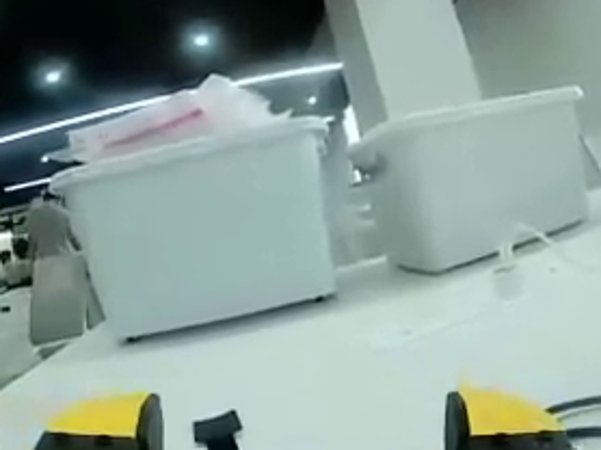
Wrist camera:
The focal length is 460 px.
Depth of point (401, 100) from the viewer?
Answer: 283 centimetres
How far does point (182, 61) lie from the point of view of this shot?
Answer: 449 centimetres
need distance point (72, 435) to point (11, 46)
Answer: 436 centimetres
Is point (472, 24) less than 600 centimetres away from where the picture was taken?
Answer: yes
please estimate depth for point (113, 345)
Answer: 67 centimetres
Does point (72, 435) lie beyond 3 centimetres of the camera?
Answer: yes
